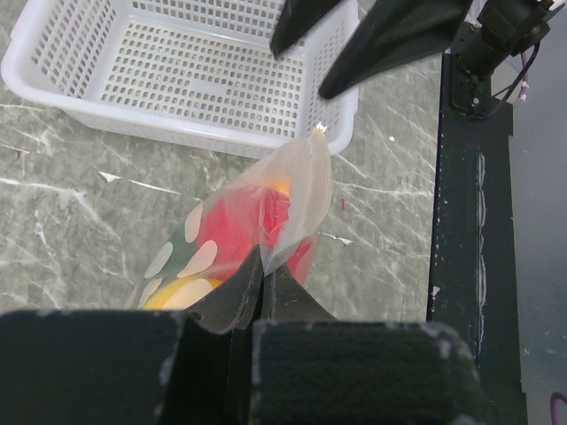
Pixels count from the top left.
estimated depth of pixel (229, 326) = 7 centimeters.
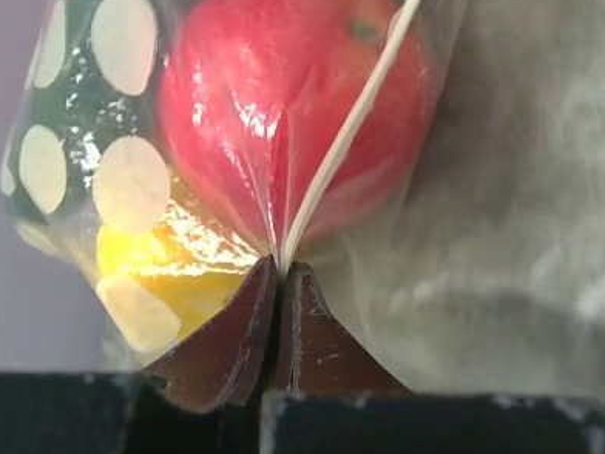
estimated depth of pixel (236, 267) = 16 centimeters.
